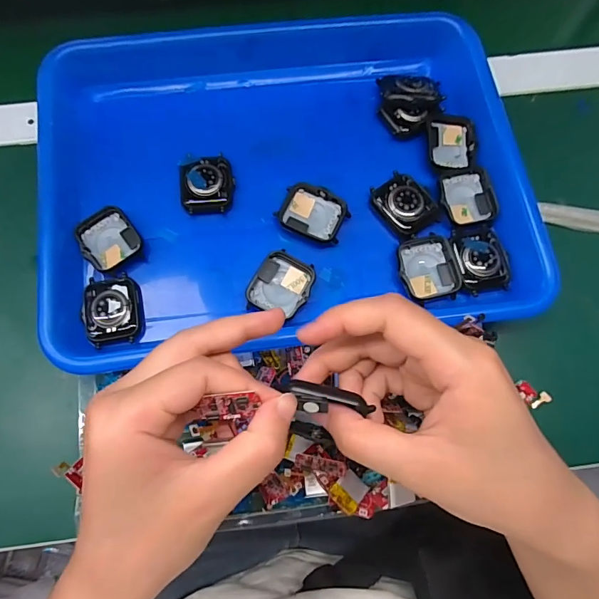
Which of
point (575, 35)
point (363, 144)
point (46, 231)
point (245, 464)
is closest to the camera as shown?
point (245, 464)

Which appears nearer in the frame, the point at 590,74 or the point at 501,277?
the point at 501,277

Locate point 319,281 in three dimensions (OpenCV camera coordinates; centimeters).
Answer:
(1.2, -1.1, 28.9)

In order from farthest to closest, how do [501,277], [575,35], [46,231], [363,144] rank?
[575,35], [363,144], [501,277], [46,231]

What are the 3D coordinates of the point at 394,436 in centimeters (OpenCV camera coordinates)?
(4.0, 6.0, 18.1)

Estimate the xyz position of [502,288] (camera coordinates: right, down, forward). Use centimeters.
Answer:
(13.6, -0.7, 29.6)

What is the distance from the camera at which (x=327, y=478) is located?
0.818ft

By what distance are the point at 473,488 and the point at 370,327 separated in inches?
2.98

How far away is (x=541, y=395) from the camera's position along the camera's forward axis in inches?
11.63

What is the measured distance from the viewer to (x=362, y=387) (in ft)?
0.711

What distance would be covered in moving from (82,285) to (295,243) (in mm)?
147

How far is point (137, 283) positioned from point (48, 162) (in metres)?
0.101

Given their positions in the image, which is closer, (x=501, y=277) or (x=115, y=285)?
(x=115, y=285)

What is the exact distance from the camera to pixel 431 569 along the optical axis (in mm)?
348

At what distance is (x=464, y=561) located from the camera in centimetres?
35.0

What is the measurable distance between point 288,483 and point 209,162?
0.223m

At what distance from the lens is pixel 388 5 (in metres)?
1.731

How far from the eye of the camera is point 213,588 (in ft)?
1.175

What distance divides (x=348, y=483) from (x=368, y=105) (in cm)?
27.3

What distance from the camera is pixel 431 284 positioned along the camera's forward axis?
0.294 m

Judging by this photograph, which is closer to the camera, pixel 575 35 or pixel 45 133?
pixel 45 133

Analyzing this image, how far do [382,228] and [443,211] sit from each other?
0.044 metres

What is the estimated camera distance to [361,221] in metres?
0.303
